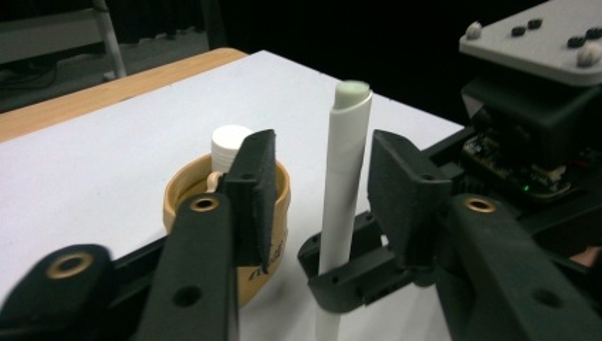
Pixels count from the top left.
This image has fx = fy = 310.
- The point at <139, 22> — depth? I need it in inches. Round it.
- The point at <139, 22> sits about 82 inches away.
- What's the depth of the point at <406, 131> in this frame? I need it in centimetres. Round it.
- Roughly 39 centimetres.
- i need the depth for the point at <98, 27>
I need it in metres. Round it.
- Somewhere near 1.48 metres.
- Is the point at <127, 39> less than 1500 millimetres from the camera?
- No.
